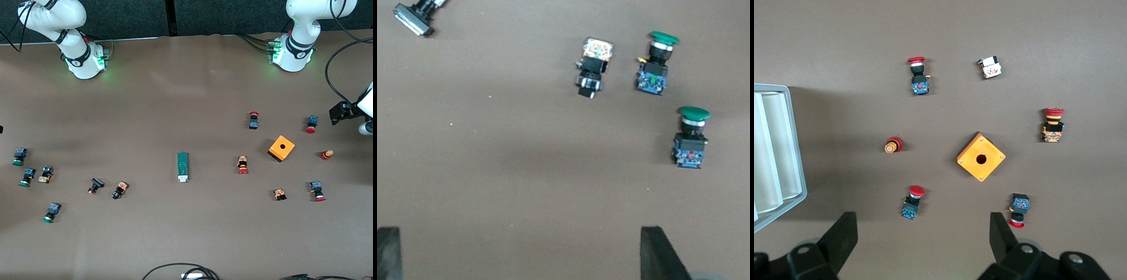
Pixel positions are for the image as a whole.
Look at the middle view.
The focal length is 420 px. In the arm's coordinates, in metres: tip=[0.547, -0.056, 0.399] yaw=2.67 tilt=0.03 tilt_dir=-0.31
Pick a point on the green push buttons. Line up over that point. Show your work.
Green push buttons: pixel (659, 73)
Spot straight below the gripper: (548, 88)
Error right in the image: about 0.143 m
Error up in the image: about 0.021 m
Image right, in the arm's axes = (cos(yaw), sin(yaw)) = (cos(2.67), sin(2.67)) = (-0.891, 0.454)
Image up, in the arm's axes = (-sin(yaw), cos(yaw)) = (-0.454, -0.891)
Move = error right * image right + error up * image up = 0.143 * (-0.891, 0.454) + 0.021 * (-0.454, -0.891) = (-0.137, 0.046) m
Goal = tip + move = (0.547, -0.056) + (-0.137, 0.046) = (0.410, -0.010) m
Distance to move = sqrt((-0.137)^2 + 0.046^2) = 0.145 m
Lined up already (within 0.02 m)? 0.145 >= 0.02, so no
